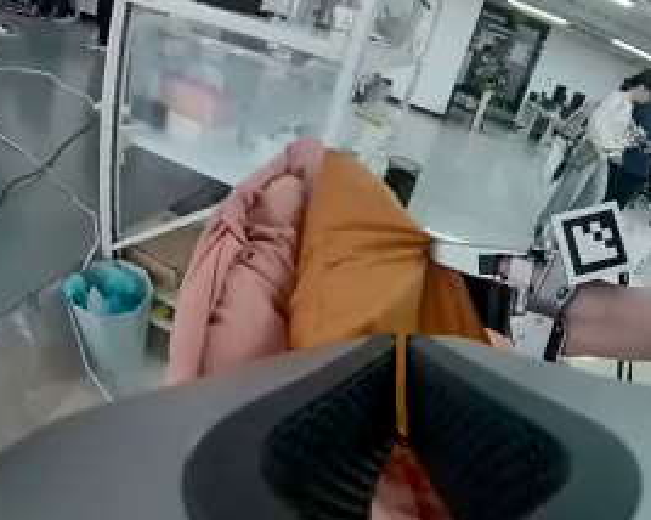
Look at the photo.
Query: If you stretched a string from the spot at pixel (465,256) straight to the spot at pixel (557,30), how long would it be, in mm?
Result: approx. 5062 mm
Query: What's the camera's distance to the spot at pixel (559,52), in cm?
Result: approx. 356.7 cm
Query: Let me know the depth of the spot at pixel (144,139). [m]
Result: approx. 0.922 m
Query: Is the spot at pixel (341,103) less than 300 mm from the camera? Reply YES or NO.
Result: NO
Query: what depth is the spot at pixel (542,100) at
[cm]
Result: approx. 384.1 cm
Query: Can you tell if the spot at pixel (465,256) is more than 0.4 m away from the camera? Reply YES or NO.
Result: NO
